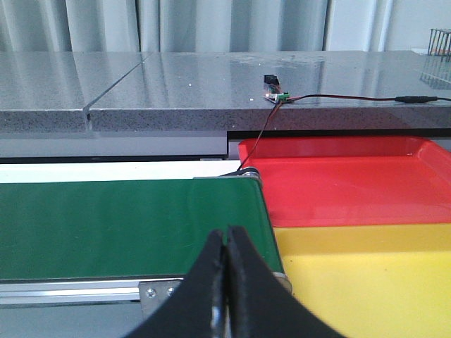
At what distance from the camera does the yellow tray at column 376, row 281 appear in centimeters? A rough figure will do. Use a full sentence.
From the lens, the yellow tray is about 34 cm away.
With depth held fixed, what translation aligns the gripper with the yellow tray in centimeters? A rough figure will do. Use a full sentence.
To center the yellow tray on the tool axis, the gripper moves 15 cm right and 16 cm down.
